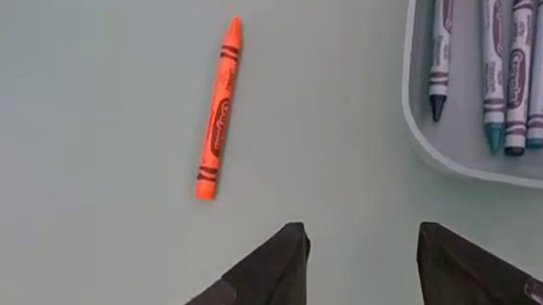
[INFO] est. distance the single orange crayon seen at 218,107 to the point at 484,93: 4.8 inches
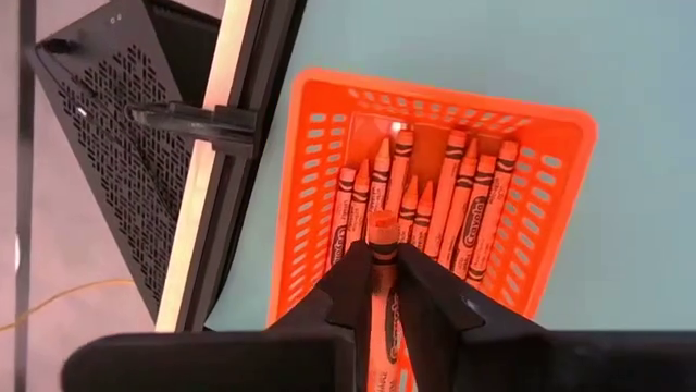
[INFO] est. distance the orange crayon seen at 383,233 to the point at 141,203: 22.3 inches
